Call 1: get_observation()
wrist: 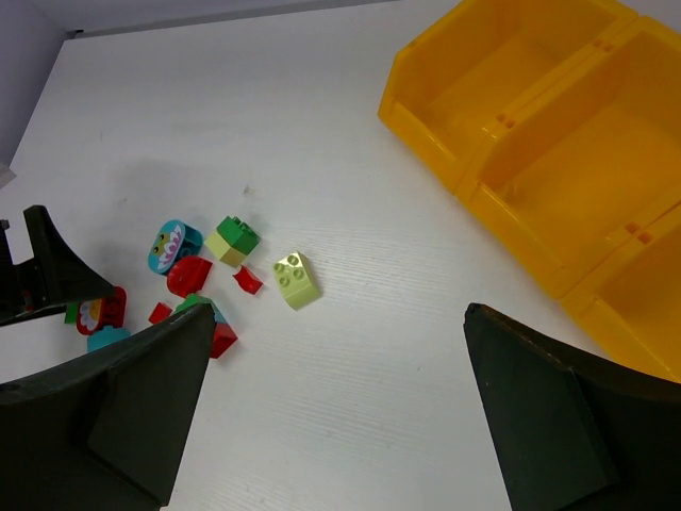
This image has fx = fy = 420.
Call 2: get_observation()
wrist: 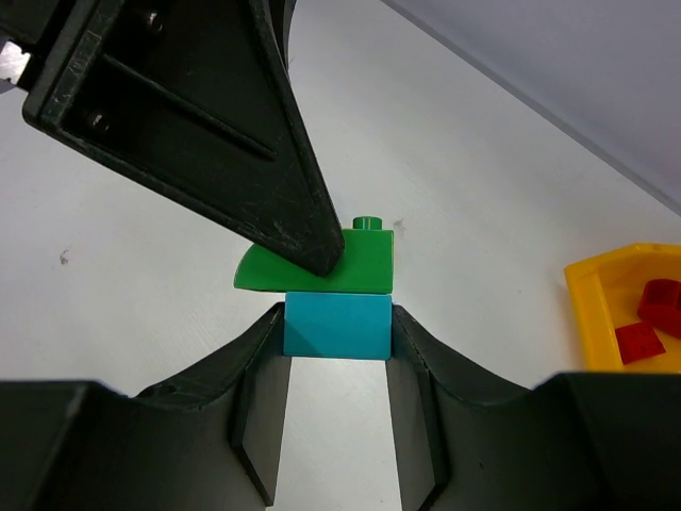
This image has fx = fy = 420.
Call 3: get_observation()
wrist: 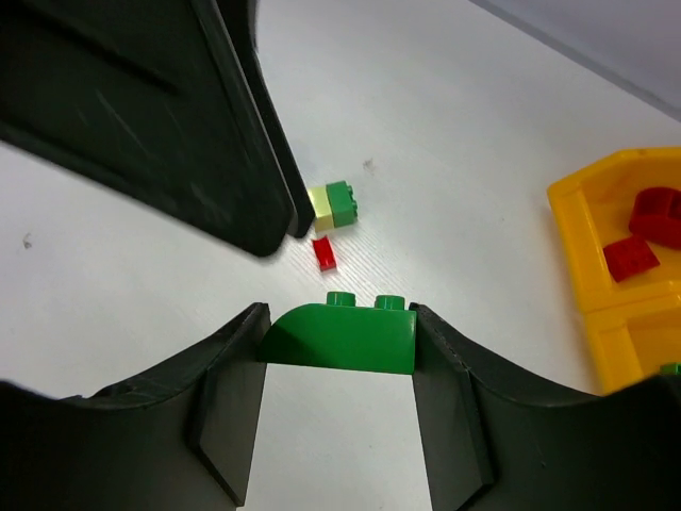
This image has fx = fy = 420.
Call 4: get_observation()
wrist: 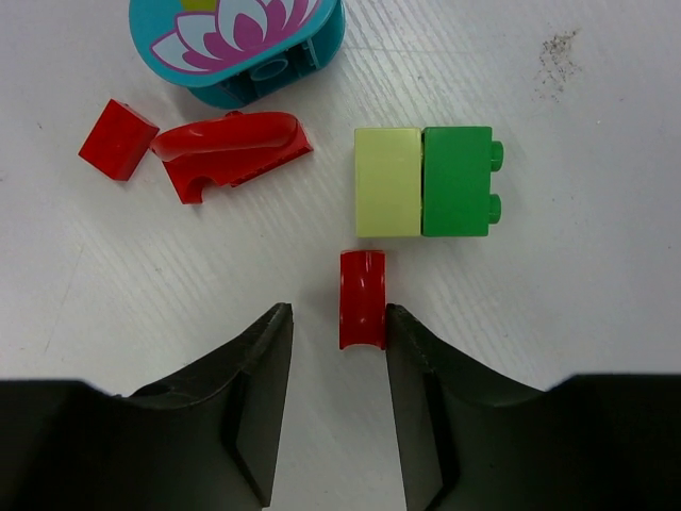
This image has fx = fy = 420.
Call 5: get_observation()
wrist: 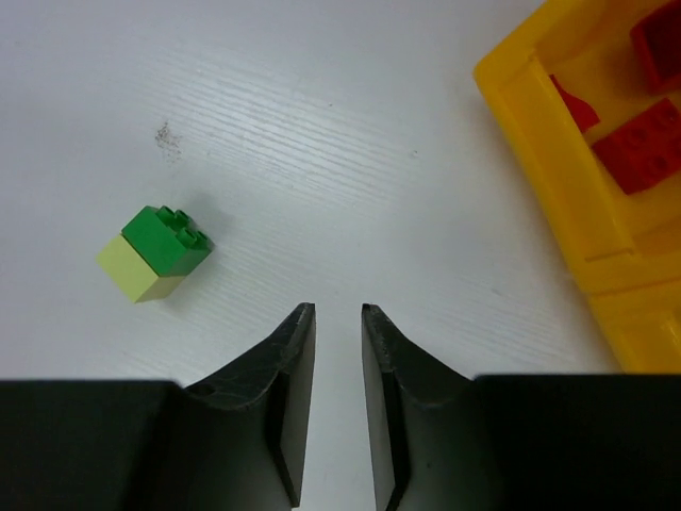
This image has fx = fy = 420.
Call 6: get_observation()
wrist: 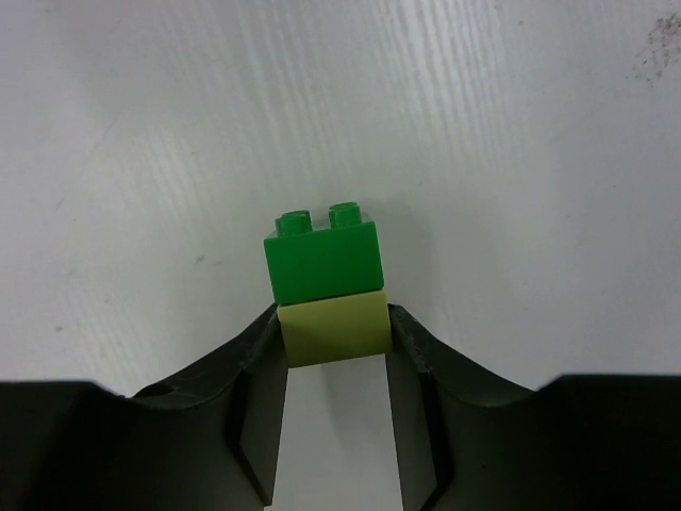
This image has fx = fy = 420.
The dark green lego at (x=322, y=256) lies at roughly 4.6in from the camera.
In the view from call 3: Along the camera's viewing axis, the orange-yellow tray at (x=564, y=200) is 14.4in out.
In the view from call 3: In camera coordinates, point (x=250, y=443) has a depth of 4.8in.
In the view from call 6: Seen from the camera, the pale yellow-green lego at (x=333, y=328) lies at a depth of 4.7in.
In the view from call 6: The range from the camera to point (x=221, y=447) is 2.6in.
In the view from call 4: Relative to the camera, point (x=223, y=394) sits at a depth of 2.8in.
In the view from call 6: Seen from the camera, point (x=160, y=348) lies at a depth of 6.6in.
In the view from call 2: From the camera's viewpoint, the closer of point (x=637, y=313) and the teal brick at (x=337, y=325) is the teal brick at (x=337, y=325).
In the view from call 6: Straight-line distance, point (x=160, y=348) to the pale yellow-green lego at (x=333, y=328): 3.4in.
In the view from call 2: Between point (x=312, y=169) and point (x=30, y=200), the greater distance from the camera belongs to point (x=30, y=200).
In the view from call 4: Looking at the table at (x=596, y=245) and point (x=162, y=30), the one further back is the table at (x=596, y=245).
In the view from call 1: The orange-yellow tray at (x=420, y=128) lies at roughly 14.8in from the camera.
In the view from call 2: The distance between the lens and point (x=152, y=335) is 15.7in.
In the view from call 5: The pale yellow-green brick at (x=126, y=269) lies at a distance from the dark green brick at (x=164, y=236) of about 1.0in.
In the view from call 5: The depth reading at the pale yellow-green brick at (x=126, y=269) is 8.2in.
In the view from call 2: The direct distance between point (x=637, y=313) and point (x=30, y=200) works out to 25.5in.
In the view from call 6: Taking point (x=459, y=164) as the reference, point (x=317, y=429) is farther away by 1.0in.
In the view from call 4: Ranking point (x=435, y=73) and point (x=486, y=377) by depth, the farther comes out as point (x=435, y=73).
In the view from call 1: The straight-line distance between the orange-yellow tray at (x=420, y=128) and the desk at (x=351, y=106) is 4.7in.
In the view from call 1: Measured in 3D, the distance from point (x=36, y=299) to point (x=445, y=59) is 17.7in.
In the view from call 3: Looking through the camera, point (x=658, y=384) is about 1.4in away.
